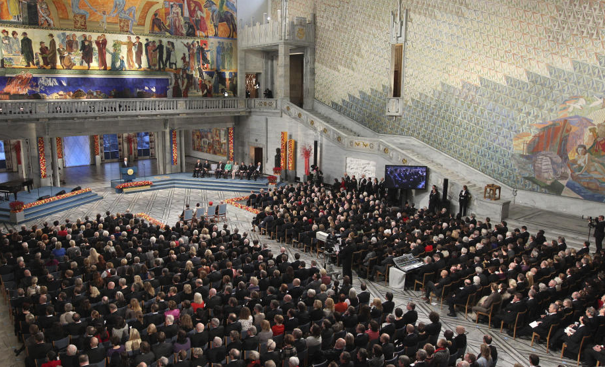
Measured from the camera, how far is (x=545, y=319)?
9533 mm

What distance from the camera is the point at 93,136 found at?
30.4 meters

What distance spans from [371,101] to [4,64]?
1816cm

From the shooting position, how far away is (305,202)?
1868cm

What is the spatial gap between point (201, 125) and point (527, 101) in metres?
17.9

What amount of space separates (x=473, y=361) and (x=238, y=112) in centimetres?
2362

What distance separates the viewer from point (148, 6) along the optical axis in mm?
26464

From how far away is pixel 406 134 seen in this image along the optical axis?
24.1 meters

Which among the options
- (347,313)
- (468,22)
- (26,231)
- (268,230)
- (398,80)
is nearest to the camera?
(347,313)

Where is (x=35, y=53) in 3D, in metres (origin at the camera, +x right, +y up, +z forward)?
(-13.13, 6.42, 23.17)

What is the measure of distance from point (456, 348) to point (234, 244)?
6722 mm

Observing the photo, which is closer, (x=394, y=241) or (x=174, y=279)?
(x=174, y=279)

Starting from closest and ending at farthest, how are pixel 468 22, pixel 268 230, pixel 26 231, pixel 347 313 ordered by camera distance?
pixel 347 313, pixel 26 231, pixel 268 230, pixel 468 22

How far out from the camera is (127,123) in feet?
83.7

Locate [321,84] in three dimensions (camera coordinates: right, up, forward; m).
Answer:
(1.14, 5.95, 28.10)

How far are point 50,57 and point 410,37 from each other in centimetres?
1800

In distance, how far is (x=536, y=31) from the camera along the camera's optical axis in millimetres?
18664

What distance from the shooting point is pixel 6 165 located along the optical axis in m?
27.6

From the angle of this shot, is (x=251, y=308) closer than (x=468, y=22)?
Yes

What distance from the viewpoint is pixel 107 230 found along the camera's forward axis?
571 inches

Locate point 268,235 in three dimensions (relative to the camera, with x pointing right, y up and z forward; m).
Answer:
(-1.26, -1.92, 17.27)

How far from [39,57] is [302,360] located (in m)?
22.2

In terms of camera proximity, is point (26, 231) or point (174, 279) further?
point (26, 231)
